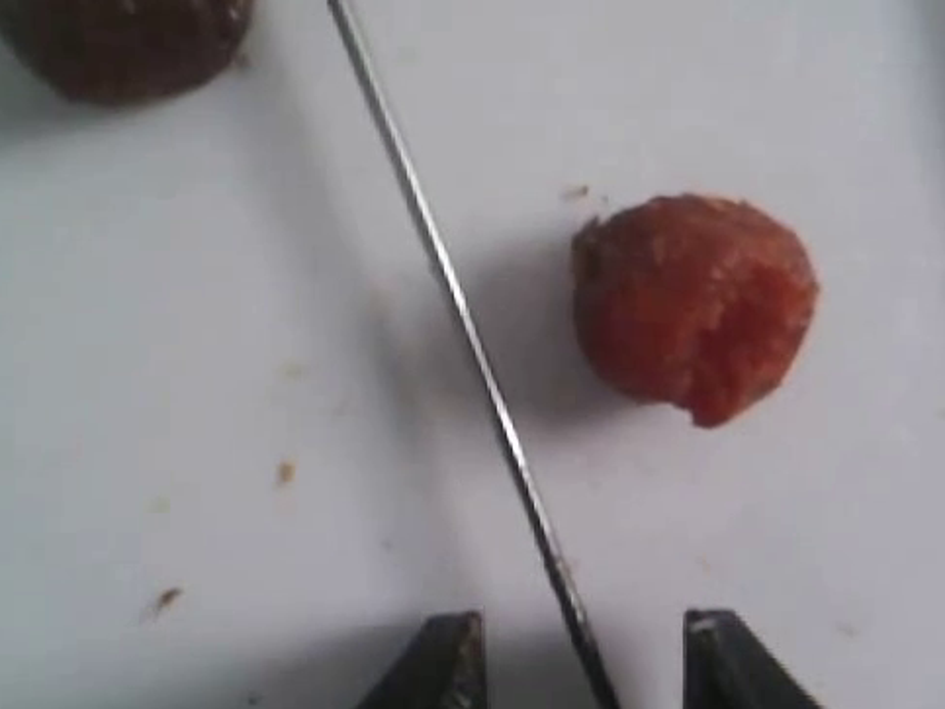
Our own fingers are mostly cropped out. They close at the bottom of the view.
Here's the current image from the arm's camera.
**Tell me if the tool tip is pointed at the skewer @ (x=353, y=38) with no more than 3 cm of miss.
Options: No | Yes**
No

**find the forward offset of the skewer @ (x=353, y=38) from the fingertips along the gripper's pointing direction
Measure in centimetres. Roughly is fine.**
2 cm.

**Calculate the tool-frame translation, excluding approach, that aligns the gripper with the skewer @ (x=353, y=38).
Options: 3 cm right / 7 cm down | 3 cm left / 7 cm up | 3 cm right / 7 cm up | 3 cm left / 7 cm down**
3 cm left / 7 cm up

